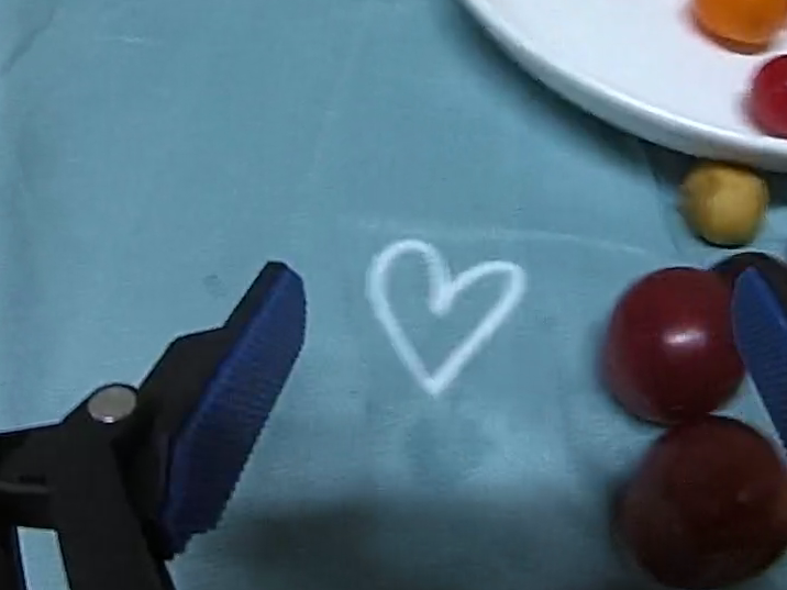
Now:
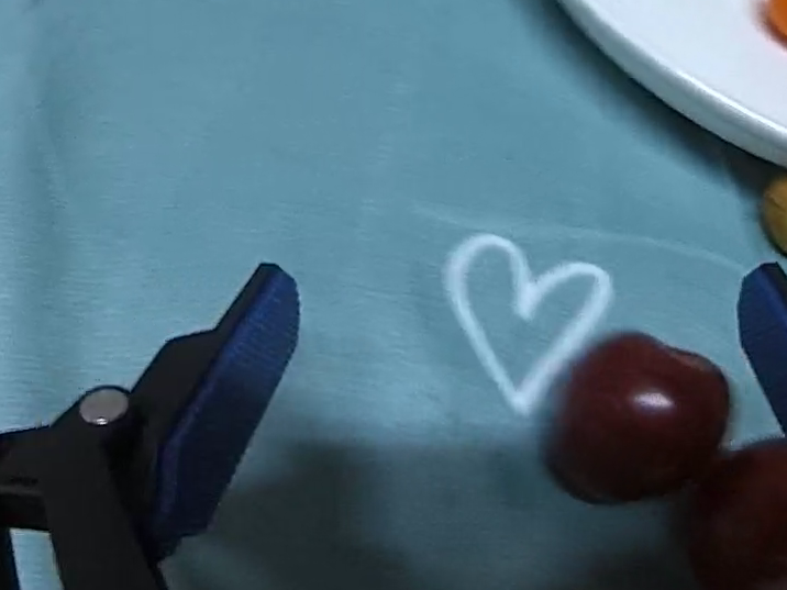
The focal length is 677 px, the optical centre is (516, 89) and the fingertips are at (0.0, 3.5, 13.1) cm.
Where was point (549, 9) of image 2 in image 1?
[470, 31]
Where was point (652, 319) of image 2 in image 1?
[565, 308]
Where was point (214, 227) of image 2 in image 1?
[169, 249]
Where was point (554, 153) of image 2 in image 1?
[473, 163]
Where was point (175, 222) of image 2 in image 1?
[135, 247]
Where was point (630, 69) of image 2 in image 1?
[544, 80]
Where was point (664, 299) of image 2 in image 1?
[578, 289]
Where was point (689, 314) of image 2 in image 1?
[602, 302]
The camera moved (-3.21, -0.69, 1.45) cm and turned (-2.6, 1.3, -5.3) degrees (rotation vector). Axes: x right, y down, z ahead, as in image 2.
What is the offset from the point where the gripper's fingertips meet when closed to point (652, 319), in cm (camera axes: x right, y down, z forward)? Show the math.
In image 1: (565, 308)
Lens distortion: small
Without the rotation = (565, 308) rotated by (2.6, -1.3, 5.3) degrees = (530, 277)
Parallax in x = 530 - 652 = -122 px
Pixels from centre = 530 - 516 = 14 px
Depth = (focal length · move right - pixels from centre · move ahead) / parallax = (677 · (-3.21) - 14 · 1.45) / (-122) = (-2173.17 - 20.3) / (-122) = -2193.47 / (-122) = 18.0 cm
Right of the camera ≈ 3.8 cm
Down from the camera ≈ 6.5 cm
Offset = (right, down, depth) - fingertips = (3.8, 6.5, 18.0) - (0.0, 3.5, 13.1) = (3.8, 3.0, 4.9) cm
Between the fingers? no
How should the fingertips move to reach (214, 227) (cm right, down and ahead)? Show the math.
In image 1: (169, 249)
Lens distortion: too large to triangulate
Depth by eye ≈ 16.2 cm
Right of the camera ≈ -7.9 cm
Down from the camera ≈ 3.6 cm
Offset = (right, down, depth) - fingertips = (-7.9, 3.6, 16.2) - (0.0, 3.5, 13.1) = (-7.9, 0.1, 3.1) cm
Between the fingers? no
